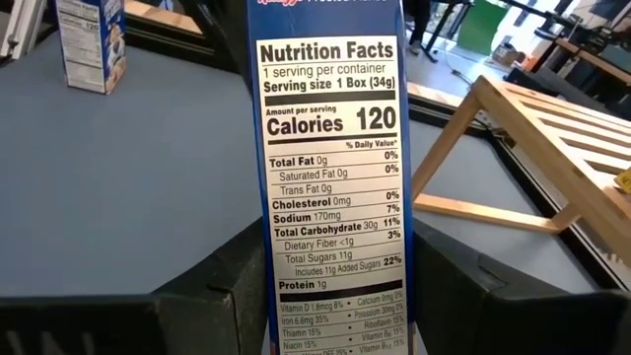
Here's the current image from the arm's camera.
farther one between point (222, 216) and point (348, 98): Point (222, 216).
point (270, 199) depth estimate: 8.2 cm.
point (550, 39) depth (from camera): 322.8 cm.
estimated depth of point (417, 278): 8.7 cm.
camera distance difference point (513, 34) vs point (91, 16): 369.0 cm.
